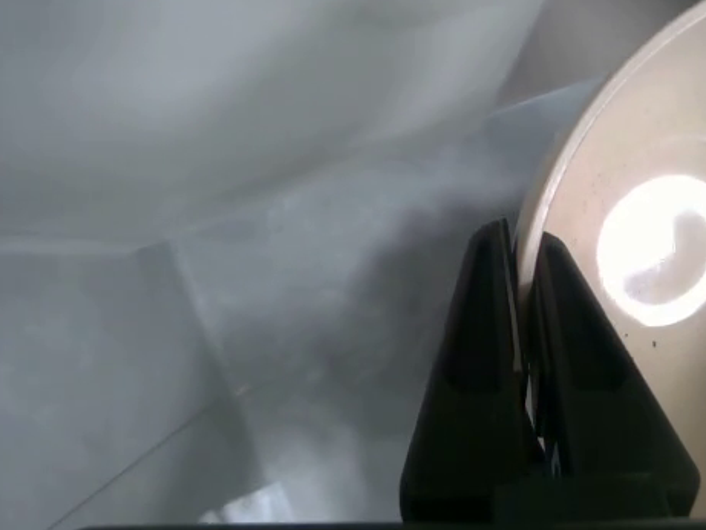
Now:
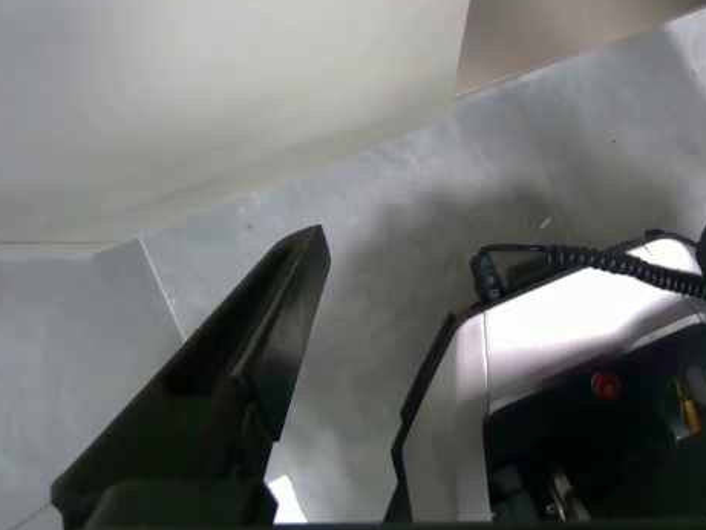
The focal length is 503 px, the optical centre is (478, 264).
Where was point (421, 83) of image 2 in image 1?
[471, 99]
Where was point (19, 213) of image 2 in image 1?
[103, 209]
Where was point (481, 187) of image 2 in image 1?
[502, 197]
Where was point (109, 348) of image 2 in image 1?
[148, 342]
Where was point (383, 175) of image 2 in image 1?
[409, 183]
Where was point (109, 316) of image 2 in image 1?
[148, 311]
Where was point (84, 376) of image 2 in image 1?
[129, 367]
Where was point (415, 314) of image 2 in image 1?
[435, 318]
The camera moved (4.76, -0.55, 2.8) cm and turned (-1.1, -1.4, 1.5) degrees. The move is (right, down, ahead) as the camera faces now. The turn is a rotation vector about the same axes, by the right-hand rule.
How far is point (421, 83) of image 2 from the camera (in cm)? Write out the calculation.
Same point in image 1: (471, 99)
Lens distortion: small
Without the rotation = (471, 99) rotated by (1.1, 1.4, -1.5) degrees = (479, 88)
Shift in x = 479 − 421 = 58 px
Pixels from centre = 479 − 478 = 1 px
Depth = (focal length × move right − pixels from centre × move ahead) / shift = (503 × 4.76 − 1 × 2.8) / 58 = (2394.28 − 2.8) / 58 = 2391.48 / 58 = 41.2 cm
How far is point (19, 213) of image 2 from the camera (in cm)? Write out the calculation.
Same point in image 1: (103, 209)
Lens distortion: small
Without the rotation = (103, 209) rotated by (1.1, 1.4, -1.5) degrees = (120, 210)
Shift in x = 120 − 19 = 101 px
Pixels from centre = 120 − 478 = -358 px
Depth = (focal length × move right − pixels from centre × move ahead) / shift = (503 × 4.76 − (-358) × 2.8) / 101 = (2394.28 − (-1002.4)) / 101 = 3396.68 / 101 = 33.6 cm
